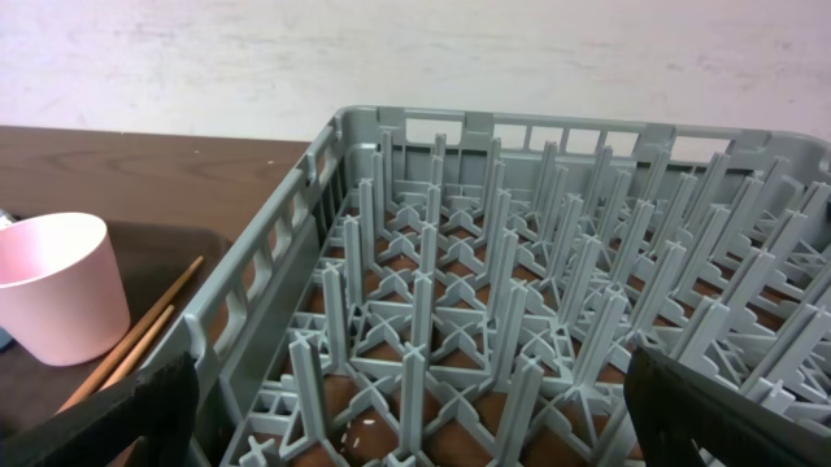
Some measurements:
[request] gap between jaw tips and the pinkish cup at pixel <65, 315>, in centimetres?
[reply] Approx. 26.8 centimetres.
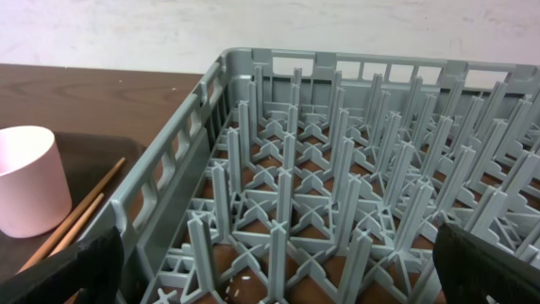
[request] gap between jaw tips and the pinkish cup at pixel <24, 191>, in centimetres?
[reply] Approx. 26.1 centimetres.
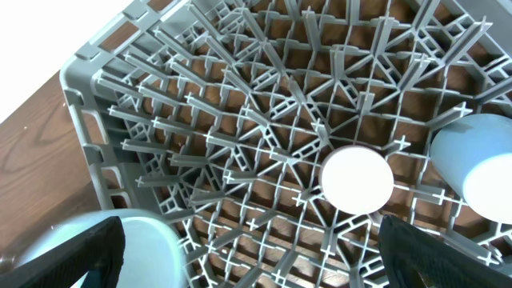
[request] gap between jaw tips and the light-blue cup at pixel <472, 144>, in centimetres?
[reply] Approx. 21.2 centimetres.
